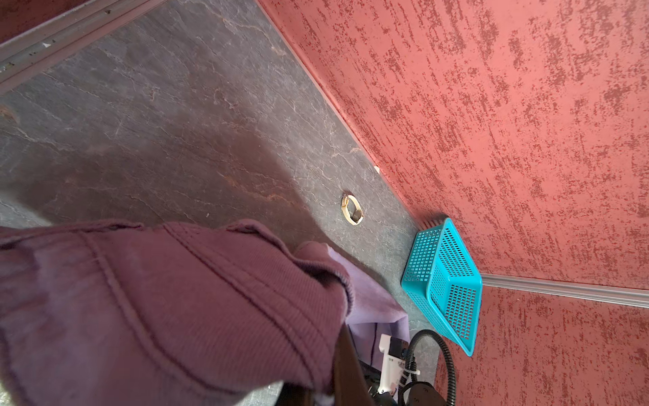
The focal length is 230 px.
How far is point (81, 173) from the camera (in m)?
0.275
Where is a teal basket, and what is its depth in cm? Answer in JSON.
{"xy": [440, 281], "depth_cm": 83.6}
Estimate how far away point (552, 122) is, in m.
0.403
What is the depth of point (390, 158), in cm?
64.3
